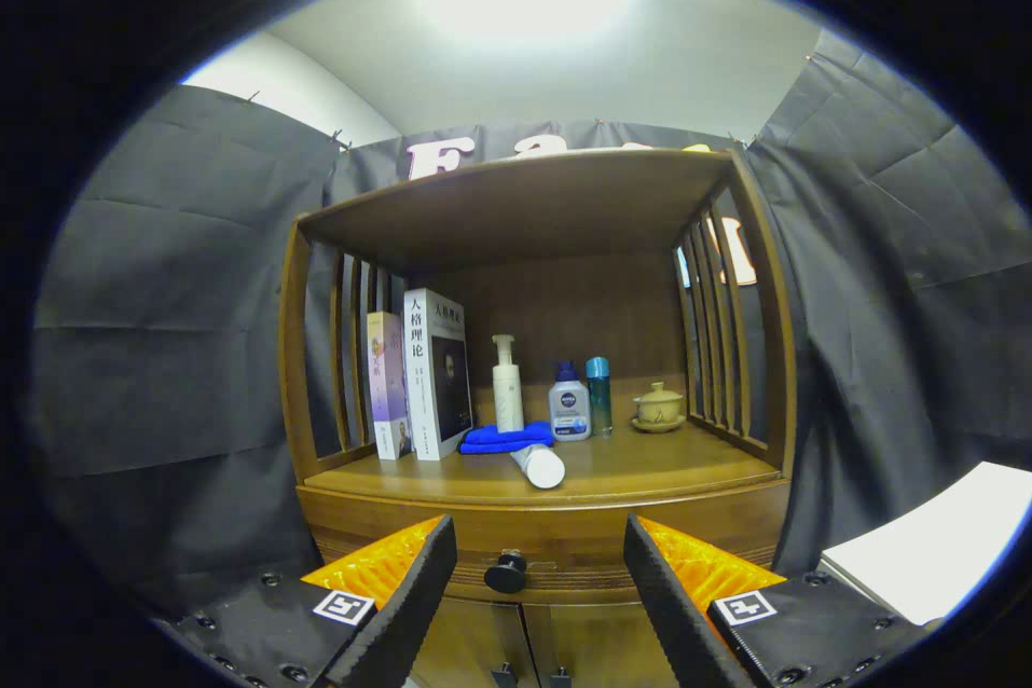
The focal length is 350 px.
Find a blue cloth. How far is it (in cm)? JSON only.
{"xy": [485, 441], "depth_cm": 49.6}
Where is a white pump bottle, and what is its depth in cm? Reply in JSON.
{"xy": [505, 371], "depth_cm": 55.7}
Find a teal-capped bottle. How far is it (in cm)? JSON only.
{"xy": [596, 366], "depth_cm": 54.5}
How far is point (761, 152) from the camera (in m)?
1.047
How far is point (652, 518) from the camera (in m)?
0.287
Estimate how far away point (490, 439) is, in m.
0.498
